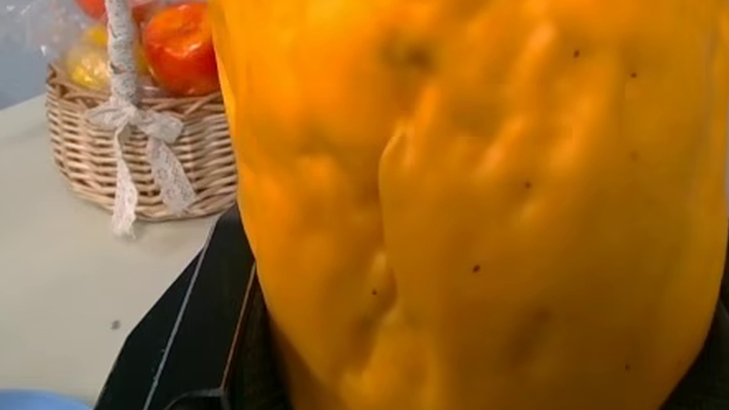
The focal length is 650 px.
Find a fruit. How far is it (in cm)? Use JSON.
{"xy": [469, 99], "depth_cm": 5.3}
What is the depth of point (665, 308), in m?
0.058
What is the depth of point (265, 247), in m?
0.063
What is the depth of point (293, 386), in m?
0.067
